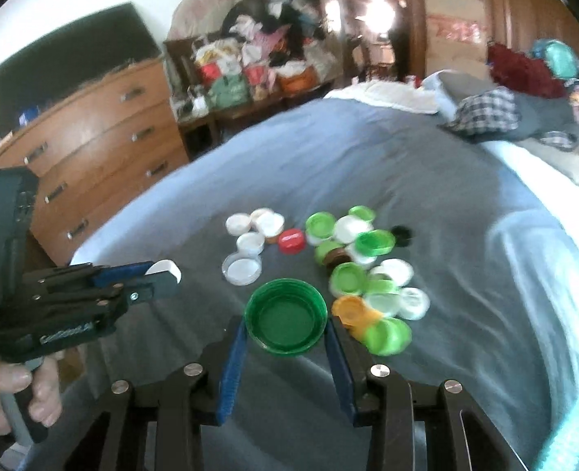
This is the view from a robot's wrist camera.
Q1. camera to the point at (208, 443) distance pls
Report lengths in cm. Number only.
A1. 12.9

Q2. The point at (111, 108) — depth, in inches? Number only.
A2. 26.8

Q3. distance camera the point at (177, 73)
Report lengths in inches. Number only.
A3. 43.2

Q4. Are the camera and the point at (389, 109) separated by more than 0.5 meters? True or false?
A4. true

